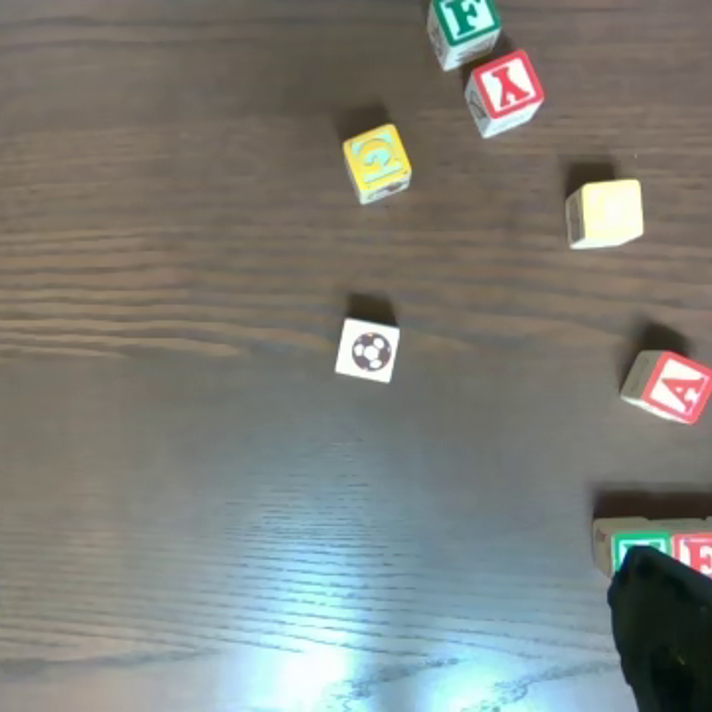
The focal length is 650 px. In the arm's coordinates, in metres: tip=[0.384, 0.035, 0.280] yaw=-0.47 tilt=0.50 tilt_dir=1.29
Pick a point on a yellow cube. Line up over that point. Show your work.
Yellow cube: at (378, 165)
Going straight down, the gripper lands at: (342, 429)
Gap right in the image ≈ 0.020 m
Gap up in the image ≈ 0.147 m
Image right, in the arm's axes = (cos(yaw), sin(yaw)) = (cos(-0.47), sin(-0.47)) = (0.892, -0.453)
Image up, in the arm's axes = (-sin(yaw), cos(yaw)) = (0.453, 0.892)
Move = gap right · image right + gap up · image up = 0.020 · (0.892, -0.453) + 0.147 · (0.453, 0.892) = (0.084, 0.122) m
Target = tip + move = (0.384, 0.035) + (0.084, 0.122) = (0.468, 0.157) m
Distance to move = √(0.084² + 0.122²) = 0.148 m
Lined up already (within 0.02 m)? 0.148 ≥ 0.02, so no
